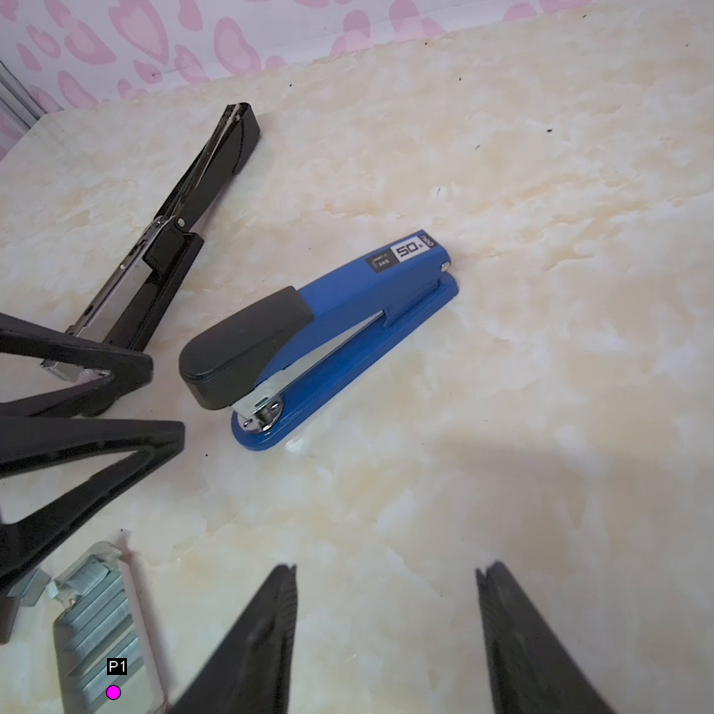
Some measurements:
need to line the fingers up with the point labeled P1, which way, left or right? left
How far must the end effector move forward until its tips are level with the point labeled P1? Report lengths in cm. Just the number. 3.9
